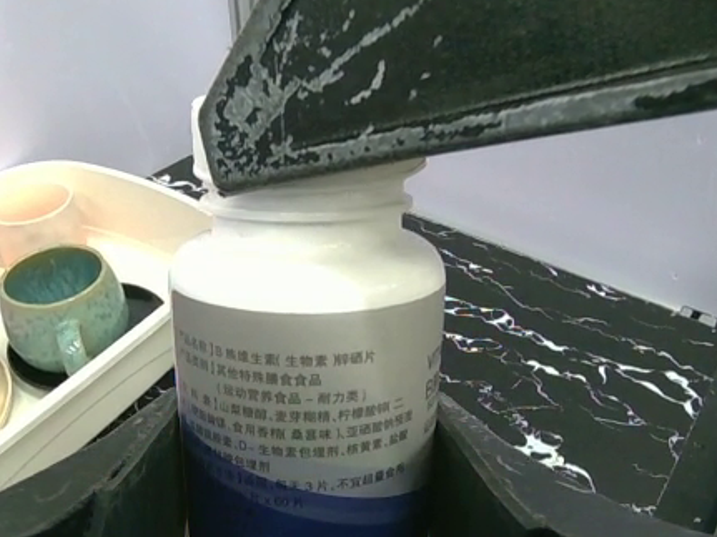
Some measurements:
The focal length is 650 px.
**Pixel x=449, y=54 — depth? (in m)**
0.078 m.

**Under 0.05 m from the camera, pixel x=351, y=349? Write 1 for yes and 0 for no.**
0

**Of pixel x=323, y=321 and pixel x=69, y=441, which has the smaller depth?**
Pixel x=323, y=321.

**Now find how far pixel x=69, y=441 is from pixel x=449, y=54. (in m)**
0.491 m.

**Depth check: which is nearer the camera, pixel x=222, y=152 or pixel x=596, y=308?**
Pixel x=222, y=152.

